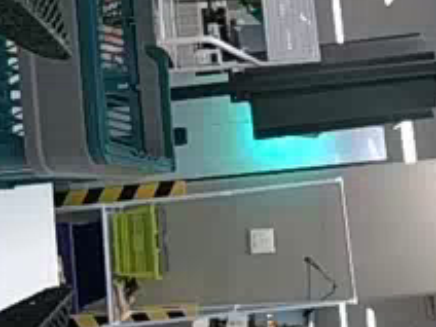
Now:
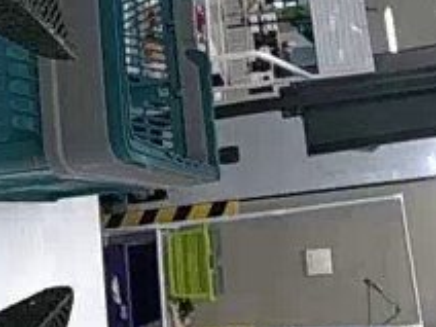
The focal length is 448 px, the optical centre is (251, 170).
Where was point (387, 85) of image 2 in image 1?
[332, 75]
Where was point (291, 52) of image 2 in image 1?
[239, 30]
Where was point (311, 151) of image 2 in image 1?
[257, 135]
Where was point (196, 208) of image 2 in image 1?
[142, 188]
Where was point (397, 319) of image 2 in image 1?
[334, 295]
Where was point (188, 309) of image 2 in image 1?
[133, 288]
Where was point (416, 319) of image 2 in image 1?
[351, 295]
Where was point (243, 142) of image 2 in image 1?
[191, 125]
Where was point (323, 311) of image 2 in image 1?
[265, 288]
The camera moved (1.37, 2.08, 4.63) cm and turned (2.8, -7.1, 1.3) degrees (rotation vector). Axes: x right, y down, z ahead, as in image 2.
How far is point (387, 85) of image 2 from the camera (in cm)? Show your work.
Same point in image 1: (332, 75)
Lens distortion: small
Corrected for the turn = (332, 75) rotated by (-2.8, 7.1, -1.3) degrees = (388, 93)
Shift in y = 93 - 85 = 8 px, too small to triangulate
Depth by eye ≈ 153.7 cm
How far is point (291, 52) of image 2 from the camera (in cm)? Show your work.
Same point in image 1: (239, 30)
Lens distortion: small
Corrected for the turn = (239, 30) rotated by (-2.8, 7.1, -1.3) degrees = (292, 53)
Shift in x = 292 - 291 = 1 px, too small to triangulate
Depth by eye ≈ 961.6 cm
